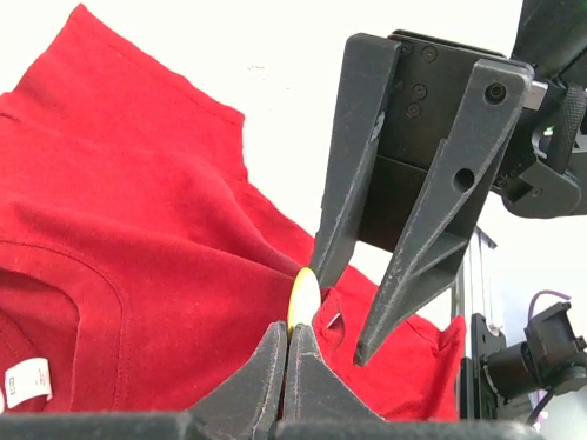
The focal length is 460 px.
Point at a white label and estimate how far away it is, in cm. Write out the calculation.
Pixel: (27, 379)
Edge pixels: (23, 361), (30, 398)
Size in the image = √((30 − 23)² + (398 − 361)²) = 38 px
Physical size ≈ 2.2 cm
Depth = focal length × physical size / size in the image = 460 × 2.2 / 38 = 26.6 cm
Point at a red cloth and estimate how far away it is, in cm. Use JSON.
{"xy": [108, 244], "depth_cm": 30.6}
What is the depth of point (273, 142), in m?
0.544
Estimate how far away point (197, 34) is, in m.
0.545
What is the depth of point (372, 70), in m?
0.183
